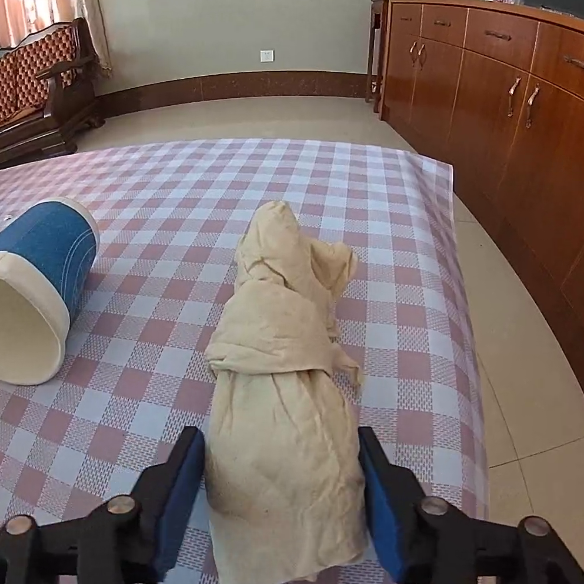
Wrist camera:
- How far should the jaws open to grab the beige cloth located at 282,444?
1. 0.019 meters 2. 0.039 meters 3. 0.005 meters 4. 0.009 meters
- 2. 0.039 meters
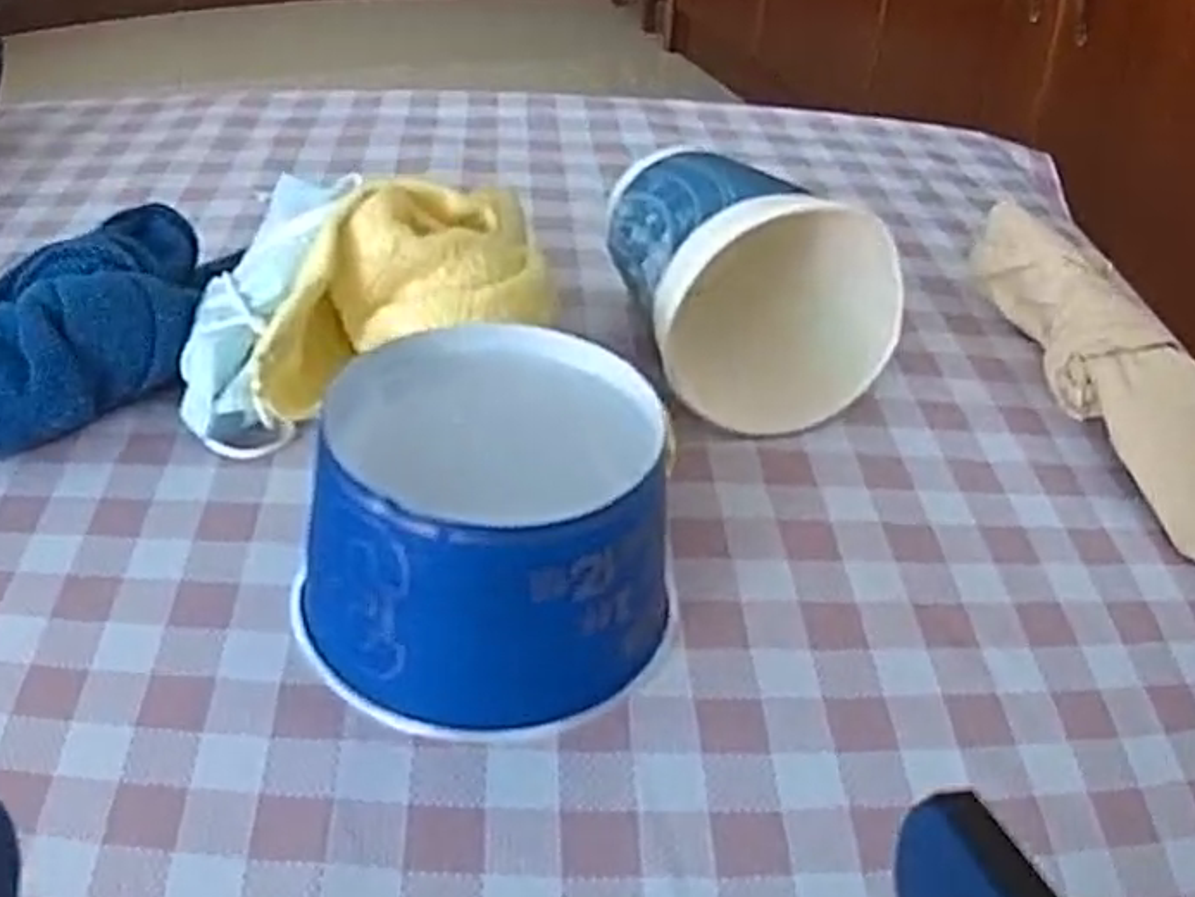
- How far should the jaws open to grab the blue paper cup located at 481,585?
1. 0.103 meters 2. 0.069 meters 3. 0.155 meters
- 2. 0.069 meters
